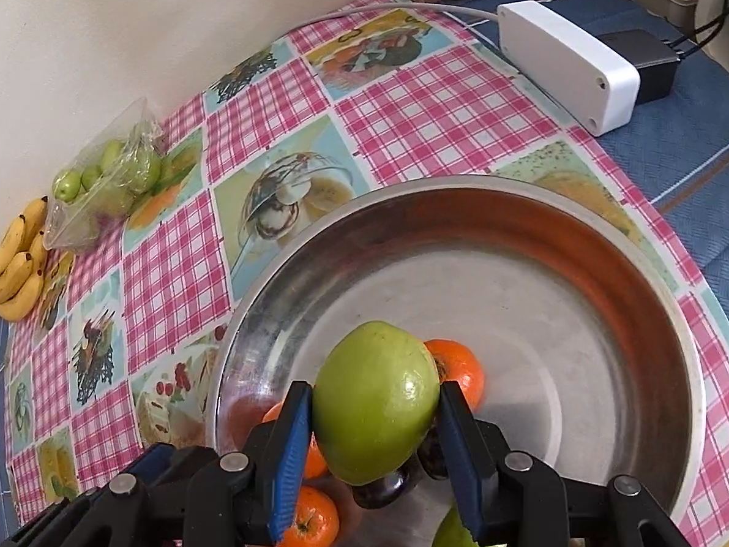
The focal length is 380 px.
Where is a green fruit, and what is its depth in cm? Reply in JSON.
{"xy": [374, 398], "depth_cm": 10.1}
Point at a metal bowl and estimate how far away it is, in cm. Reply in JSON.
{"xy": [578, 334], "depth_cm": 15.5}
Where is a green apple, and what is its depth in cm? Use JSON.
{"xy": [68, 182], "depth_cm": 33.1}
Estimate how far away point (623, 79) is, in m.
0.145
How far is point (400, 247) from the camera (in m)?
0.197
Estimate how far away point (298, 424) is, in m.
0.095
